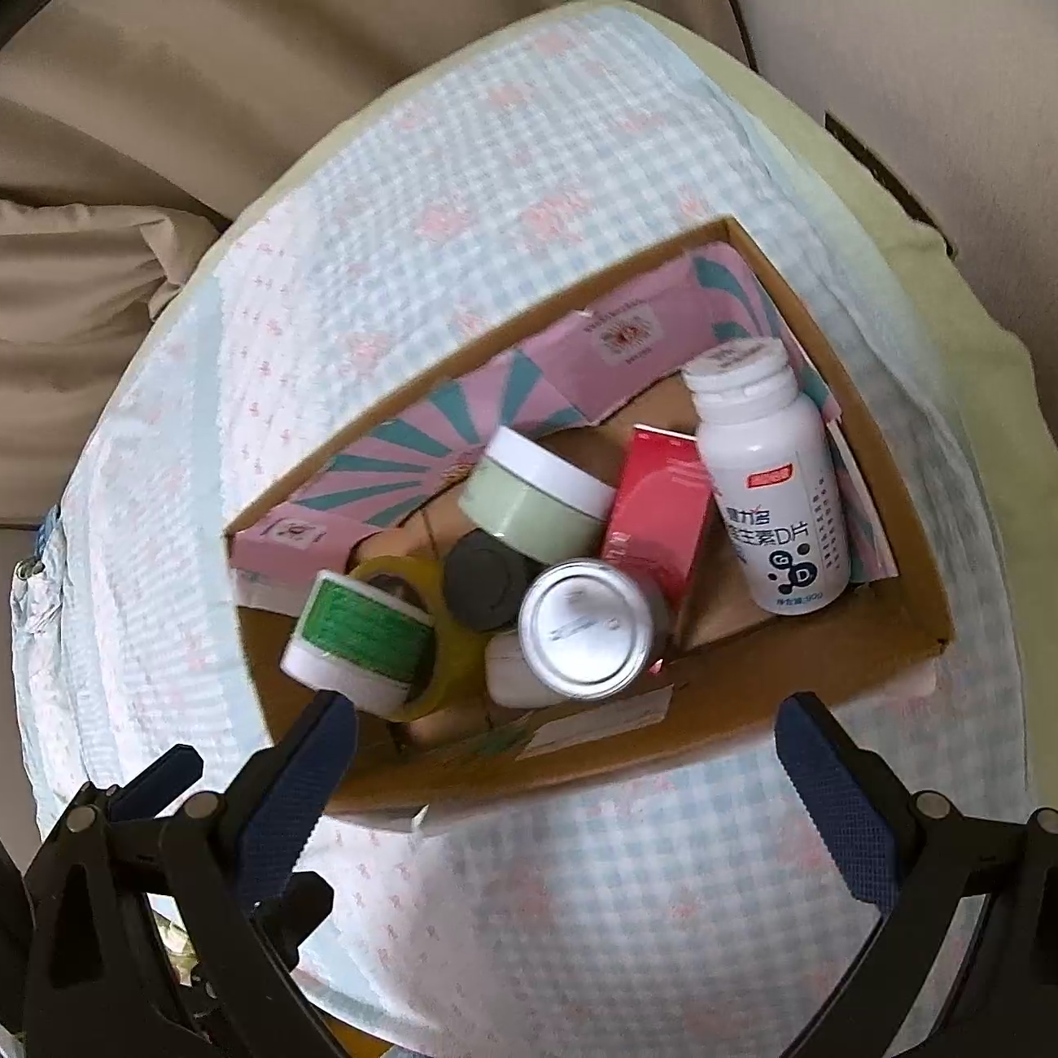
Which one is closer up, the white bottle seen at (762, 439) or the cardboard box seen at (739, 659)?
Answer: the white bottle
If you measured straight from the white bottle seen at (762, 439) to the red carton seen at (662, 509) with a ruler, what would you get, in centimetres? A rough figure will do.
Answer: 6 cm
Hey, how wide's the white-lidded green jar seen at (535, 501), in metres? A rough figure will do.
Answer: 0.04 m
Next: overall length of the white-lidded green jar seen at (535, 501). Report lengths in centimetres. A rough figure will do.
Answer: 7 cm
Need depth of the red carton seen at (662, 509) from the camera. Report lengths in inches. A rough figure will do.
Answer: 8 in
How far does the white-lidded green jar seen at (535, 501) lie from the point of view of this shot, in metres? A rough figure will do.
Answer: 0.21 m
